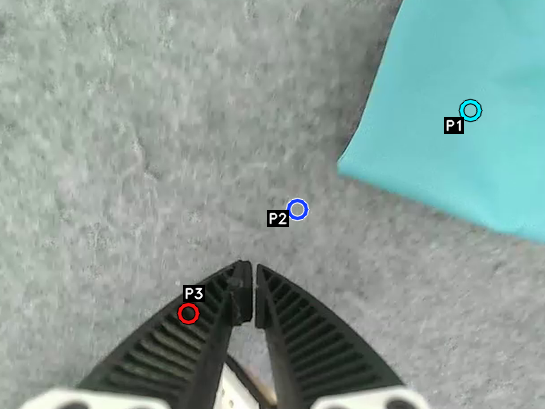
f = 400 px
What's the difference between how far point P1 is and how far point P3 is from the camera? roughly 4 inches
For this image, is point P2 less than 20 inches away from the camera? yep
